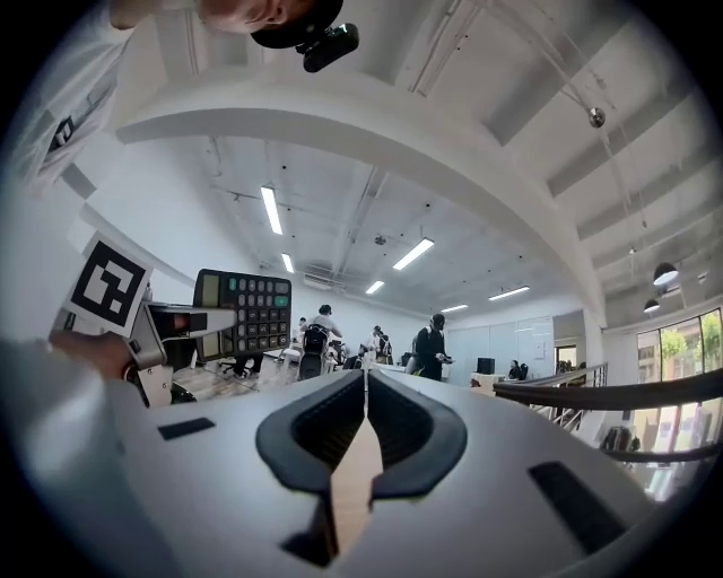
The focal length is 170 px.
Can the camera see the calculator right now? Return a boolean.
True
From the camera's point of view, which is nearer: point column 459, row 146 or point column 224, row 210?
Point column 459, row 146.
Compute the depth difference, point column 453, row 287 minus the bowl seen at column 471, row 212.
This image doesn't seem to have a bowl in it.
